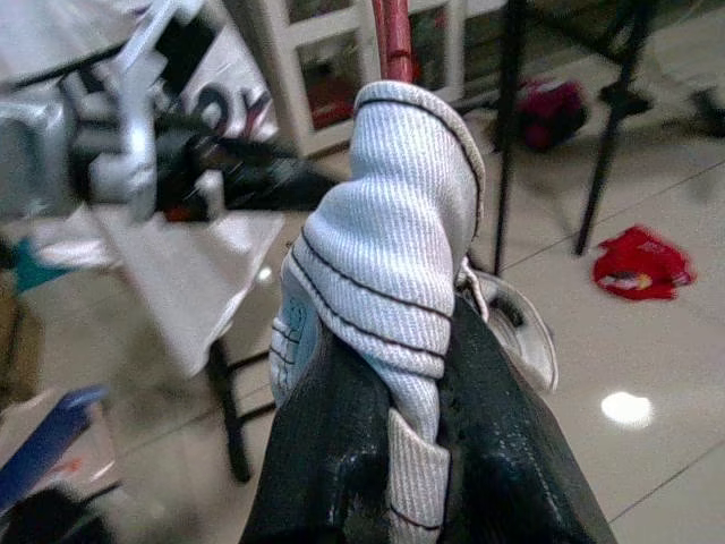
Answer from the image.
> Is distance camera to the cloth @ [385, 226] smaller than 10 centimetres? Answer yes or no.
Yes
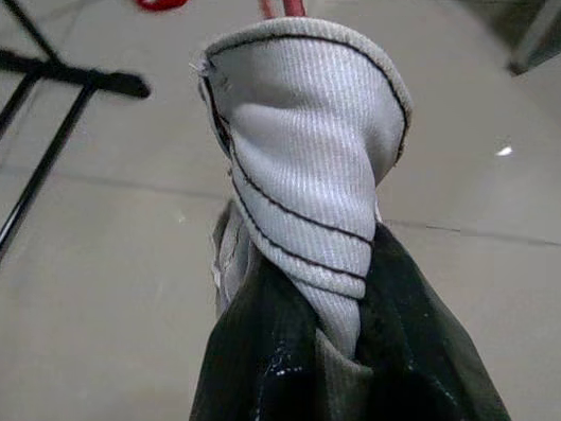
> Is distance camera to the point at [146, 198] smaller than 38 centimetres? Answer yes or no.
No
